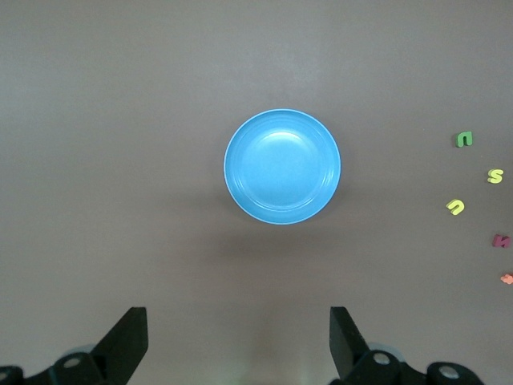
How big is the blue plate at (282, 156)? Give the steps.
Real span ~ 19.6 cm
Edges: (224, 166), (341, 166)
Span in pixels = 341 - 224 = 117 px
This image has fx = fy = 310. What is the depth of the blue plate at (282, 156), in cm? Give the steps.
Depth = focal length * real span / span in pixels = 310 * 19.6 / 117 = 51.9 cm
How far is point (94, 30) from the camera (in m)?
0.514
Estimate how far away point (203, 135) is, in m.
0.544
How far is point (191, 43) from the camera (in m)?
0.511
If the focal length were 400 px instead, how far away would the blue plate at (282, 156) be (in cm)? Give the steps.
Depth = focal length * real span / span in pixels = 400 * 19.6 / 117 = 67.0 cm
